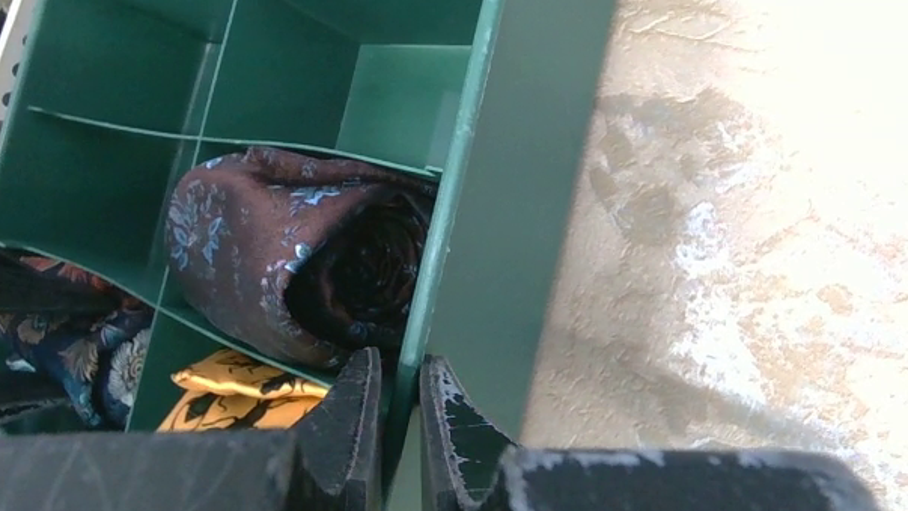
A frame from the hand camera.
is the green plastic compartment tray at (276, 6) more right than the gripper fingers
Reply YES or NO.
NO
How far back from the lens is the green plastic compartment tray? No need to be exact. Tell me briefly.
24 centimeters from the camera.
